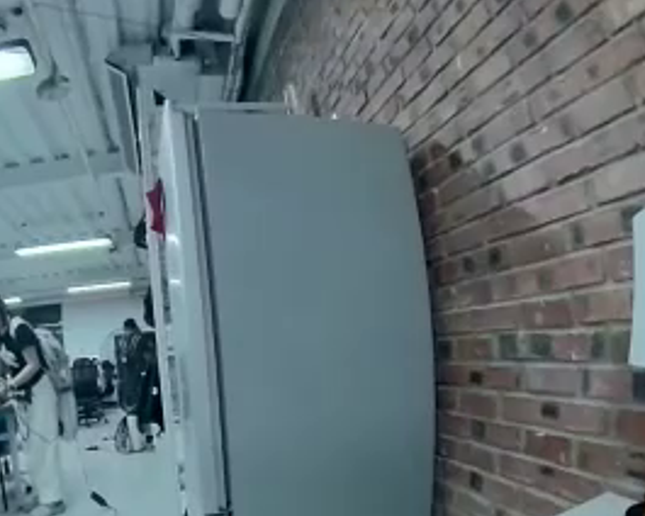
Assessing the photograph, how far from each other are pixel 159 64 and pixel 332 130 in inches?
70.63

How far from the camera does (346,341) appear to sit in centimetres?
86.9

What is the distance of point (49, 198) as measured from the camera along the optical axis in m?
3.369

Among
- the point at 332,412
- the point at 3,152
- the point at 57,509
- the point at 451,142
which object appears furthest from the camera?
the point at 3,152

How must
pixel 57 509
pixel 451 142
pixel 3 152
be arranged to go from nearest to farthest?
pixel 451 142, pixel 57 509, pixel 3 152

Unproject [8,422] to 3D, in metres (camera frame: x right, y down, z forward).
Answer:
(-2.225, 1.114, 1.808)

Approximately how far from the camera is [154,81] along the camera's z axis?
90.31 inches

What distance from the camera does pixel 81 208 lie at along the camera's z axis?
357.8cm

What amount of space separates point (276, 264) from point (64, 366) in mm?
2283

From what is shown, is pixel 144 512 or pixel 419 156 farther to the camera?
pixel 144 512

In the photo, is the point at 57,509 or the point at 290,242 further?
the point at 57,509

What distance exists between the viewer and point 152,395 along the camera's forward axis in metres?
1.169

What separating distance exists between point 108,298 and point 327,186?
3604 millimetres

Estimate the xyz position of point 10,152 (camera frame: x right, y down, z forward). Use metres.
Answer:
(-2.837, -1.263, 2.805)

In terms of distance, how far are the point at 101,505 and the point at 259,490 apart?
90.63 inches

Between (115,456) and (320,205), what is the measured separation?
12.403ft

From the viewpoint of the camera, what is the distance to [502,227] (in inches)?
36.03

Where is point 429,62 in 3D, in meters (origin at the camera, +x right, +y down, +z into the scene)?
(0.324, -0.554, 1.106)

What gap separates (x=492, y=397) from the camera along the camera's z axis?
0.887 meters

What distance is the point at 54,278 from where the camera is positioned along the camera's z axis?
3298 millimetres

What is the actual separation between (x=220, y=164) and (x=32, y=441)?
2.494 m

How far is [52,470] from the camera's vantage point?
71.97 inches

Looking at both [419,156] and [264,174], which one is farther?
[419,156]
